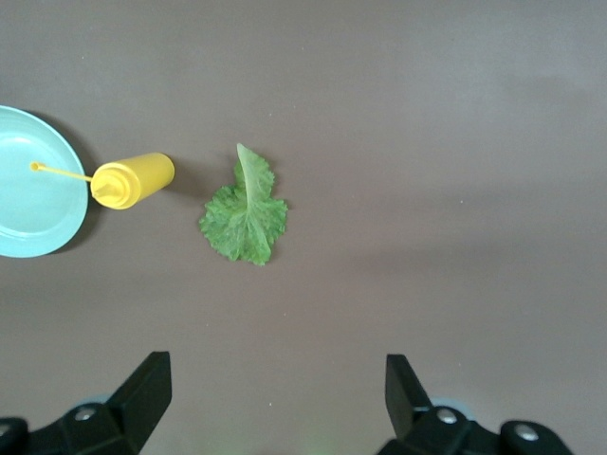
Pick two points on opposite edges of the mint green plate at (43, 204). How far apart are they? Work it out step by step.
Real size ≈ 17.8 cm
Edge pixels: (44, 122), (44, 254)
Apparent size = 254 - 122 = 132 px
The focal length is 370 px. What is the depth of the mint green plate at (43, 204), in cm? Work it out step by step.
Depth = focal length · real size / apparent size = 370 · 17.8 / 132 = 49.9 cm
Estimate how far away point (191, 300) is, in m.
0.559
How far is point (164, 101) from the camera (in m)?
0.480
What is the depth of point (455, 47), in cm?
48.3
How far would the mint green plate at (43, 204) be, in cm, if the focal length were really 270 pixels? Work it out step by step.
Depth = focal length · real size / apparent size = 270 · 17.8 / 132 = 36.4 cm
